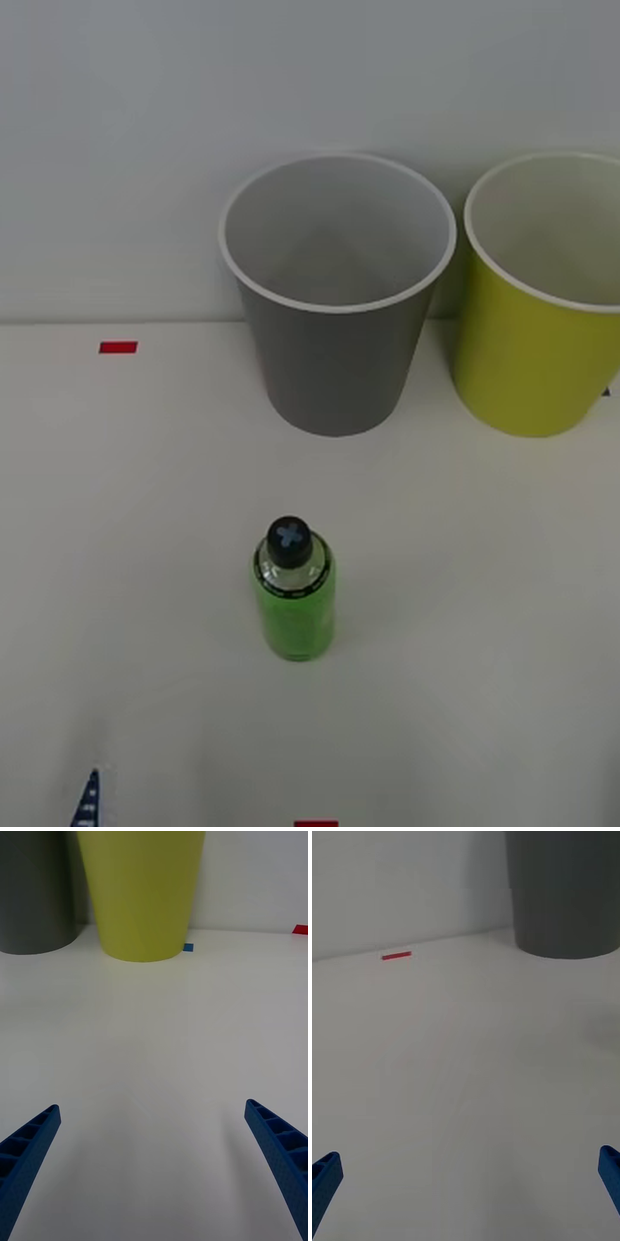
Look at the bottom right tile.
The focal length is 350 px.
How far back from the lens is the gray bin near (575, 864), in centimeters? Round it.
40
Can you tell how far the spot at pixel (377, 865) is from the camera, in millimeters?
519
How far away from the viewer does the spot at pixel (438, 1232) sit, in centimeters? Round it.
19
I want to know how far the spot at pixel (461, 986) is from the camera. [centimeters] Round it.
44
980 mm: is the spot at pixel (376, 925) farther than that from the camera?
No.
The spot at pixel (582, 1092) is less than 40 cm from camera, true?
Yes.
